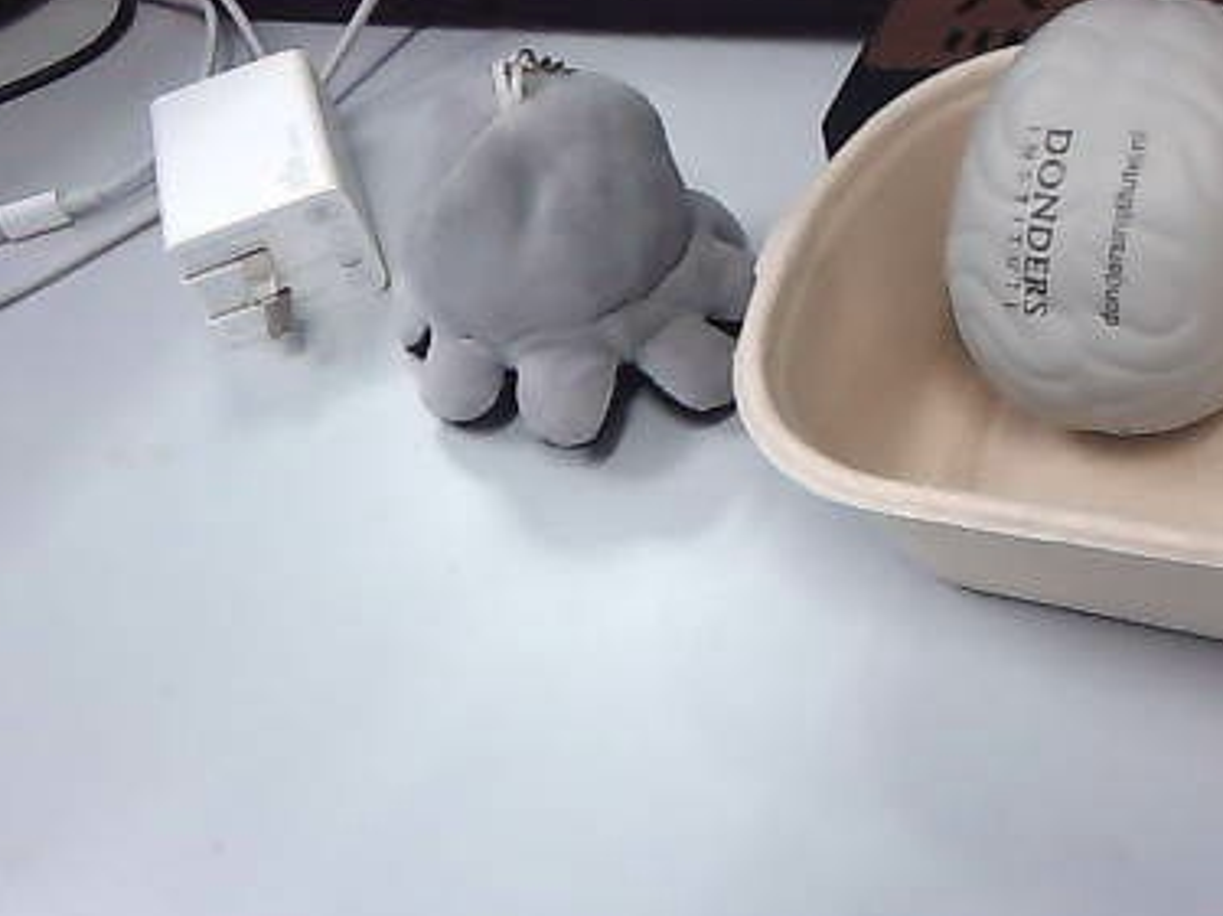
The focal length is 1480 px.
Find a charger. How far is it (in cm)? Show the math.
Pixel: (265, 233)
Endpoints: (164, 237), (349, 164)
Size in pixels = √((349 − 164)² + (237 − 164)²) = 199 px
True size ≈ 4.5 cm
Depth = focal length × true size ÷ size in pixels = 1480 × 4.5 ÷ 199 = 33.5 cm
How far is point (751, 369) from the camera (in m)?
0.25
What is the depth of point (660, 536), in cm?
29.1
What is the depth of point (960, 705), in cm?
25.3
